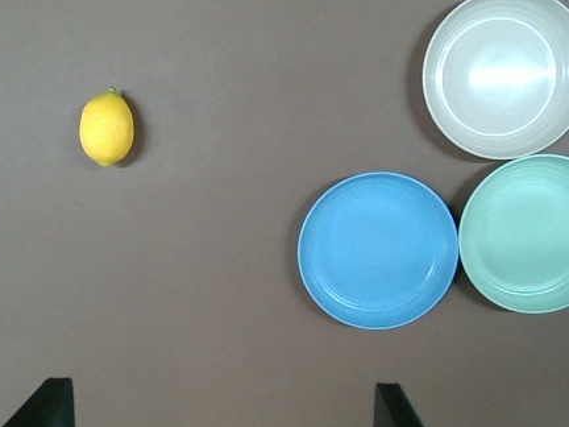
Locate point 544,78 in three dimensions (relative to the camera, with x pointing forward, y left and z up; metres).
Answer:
(0.629, -0.312, 0.163)

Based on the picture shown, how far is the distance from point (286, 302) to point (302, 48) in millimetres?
321

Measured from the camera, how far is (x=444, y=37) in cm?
61.4

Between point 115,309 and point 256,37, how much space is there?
0.392m

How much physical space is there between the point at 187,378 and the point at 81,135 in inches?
13.55

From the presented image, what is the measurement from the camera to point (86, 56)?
620mm

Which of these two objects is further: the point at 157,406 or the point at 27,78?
the point at 157,406

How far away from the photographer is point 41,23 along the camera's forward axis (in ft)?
2.011

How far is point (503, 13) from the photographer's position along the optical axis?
0.617 meters

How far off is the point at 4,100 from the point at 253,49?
32.1cm

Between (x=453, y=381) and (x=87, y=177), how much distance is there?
54.7cm

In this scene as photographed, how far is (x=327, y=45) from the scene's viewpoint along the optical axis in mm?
626

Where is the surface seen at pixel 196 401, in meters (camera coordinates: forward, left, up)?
(0.681, 0.119, -0.253)

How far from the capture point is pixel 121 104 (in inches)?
23.08

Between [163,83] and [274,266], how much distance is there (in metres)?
0.270

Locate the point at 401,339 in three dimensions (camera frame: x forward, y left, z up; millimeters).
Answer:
(676, -152, -165)

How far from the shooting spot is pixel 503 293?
0.657 meters

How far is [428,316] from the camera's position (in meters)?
0.672

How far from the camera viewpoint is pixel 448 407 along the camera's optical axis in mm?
688

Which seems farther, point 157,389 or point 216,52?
point 157,389

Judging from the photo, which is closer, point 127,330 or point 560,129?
point 560,129
